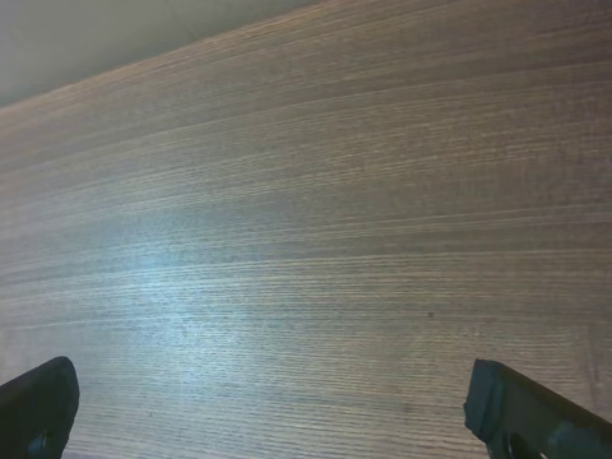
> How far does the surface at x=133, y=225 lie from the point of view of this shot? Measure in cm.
37.2
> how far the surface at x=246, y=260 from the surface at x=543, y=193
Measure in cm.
20.8
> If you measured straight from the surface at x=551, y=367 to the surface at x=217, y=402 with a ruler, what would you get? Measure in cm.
21.7
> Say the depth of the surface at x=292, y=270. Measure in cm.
30.8
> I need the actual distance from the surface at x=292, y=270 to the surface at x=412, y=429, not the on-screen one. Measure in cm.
12.9
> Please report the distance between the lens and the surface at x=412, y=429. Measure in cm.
25.5
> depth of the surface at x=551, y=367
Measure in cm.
24.1
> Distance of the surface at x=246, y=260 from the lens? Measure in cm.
32.3
